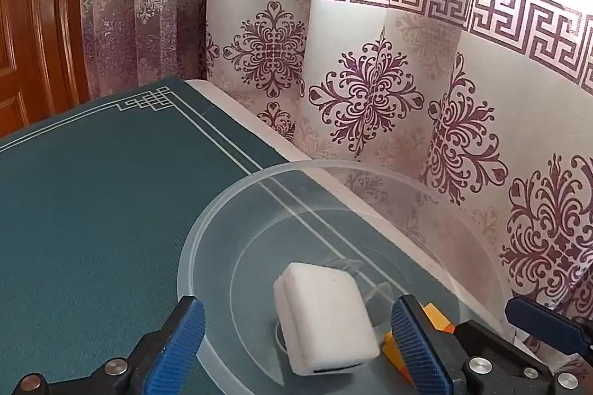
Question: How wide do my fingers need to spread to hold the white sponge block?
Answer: 0.048m

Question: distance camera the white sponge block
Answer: 0.163m

